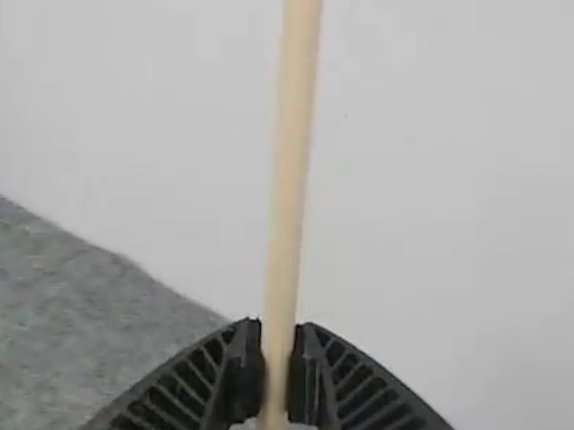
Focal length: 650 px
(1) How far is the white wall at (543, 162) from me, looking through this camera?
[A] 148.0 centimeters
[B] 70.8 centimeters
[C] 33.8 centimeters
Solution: C
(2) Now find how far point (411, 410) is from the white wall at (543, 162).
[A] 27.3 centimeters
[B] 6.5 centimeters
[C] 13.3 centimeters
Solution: A
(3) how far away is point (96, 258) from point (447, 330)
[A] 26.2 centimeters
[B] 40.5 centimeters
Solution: A
